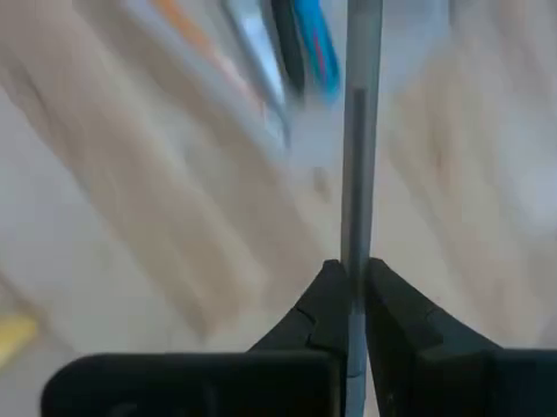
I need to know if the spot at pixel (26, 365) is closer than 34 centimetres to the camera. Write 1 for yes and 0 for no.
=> 1
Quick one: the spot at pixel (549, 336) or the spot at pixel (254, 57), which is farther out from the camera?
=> The spot at pixel (549, 336).
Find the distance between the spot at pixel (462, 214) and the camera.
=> 25.6 centimetres.
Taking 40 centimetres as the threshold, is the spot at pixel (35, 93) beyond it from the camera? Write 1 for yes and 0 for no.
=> 0
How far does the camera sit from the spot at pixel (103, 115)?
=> 18.0 centimetres.
